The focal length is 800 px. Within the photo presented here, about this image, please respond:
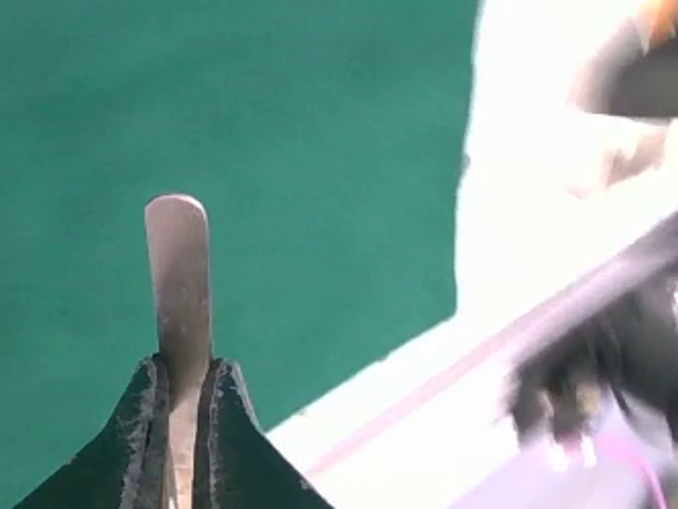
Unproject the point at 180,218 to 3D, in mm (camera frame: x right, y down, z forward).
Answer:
(-24, -5, 118)

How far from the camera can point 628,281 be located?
0.567m

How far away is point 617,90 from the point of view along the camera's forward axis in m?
0.193

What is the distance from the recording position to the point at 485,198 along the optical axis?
0.395 meters

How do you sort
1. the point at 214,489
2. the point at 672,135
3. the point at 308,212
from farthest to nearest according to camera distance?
the point at 672,135 → the point at 308,212 → the point at 214,489

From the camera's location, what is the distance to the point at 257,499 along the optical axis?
83 mm

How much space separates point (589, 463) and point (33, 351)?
58.3 cm

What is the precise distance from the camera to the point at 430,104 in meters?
0.325

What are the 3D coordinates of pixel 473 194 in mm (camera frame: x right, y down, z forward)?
(62, -29, 386)

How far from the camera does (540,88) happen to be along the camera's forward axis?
0.385 metres

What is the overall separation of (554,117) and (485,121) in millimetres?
59

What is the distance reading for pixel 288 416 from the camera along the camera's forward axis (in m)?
0.351

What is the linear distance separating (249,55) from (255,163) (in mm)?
38

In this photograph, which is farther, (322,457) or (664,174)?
(664,174)

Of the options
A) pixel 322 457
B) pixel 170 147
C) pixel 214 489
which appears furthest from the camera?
pixel 322 457

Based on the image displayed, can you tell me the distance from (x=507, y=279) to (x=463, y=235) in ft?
0.227

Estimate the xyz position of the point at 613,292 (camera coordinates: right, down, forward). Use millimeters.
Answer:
(182, 25, 558)

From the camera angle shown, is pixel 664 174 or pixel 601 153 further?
pixel 664 174

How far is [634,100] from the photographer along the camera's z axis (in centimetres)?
19.4

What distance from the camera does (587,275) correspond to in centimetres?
53.0

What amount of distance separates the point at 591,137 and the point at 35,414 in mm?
328

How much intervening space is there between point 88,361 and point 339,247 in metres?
0.114
